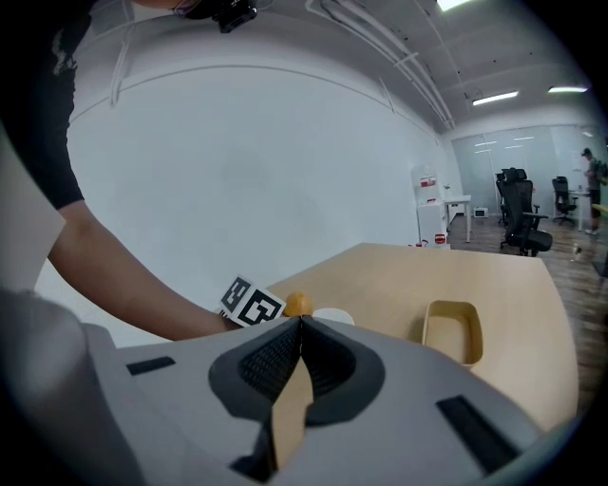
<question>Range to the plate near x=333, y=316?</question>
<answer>~0.370 meters</answer>
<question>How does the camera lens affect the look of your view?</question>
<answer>Fisheye distortion with dark corners</answer>
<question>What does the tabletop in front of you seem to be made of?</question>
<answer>Light wood or wood laminate</answer>
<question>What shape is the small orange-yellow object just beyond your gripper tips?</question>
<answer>Roundish, like a ball</answer>
